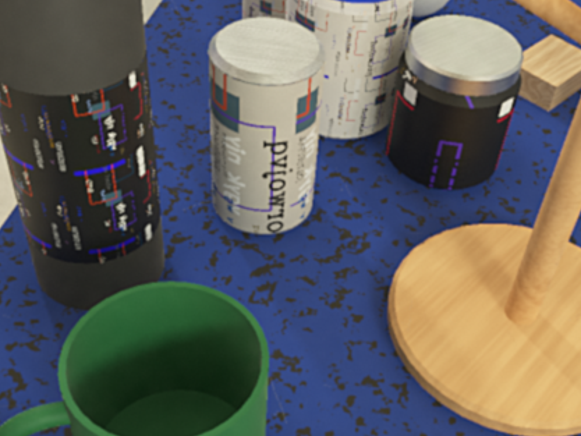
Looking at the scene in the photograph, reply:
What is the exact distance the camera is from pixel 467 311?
0.47 m

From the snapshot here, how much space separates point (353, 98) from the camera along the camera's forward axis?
0.58m

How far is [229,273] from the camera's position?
50.6 centimetres

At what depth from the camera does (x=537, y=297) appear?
453mm

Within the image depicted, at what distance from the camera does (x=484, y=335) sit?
46.3 centimetres

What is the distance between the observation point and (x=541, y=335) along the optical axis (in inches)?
18.28

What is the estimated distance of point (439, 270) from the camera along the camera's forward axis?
49.7 centimetres

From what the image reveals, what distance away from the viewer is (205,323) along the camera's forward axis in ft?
1.30

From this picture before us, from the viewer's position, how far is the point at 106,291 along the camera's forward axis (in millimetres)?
471
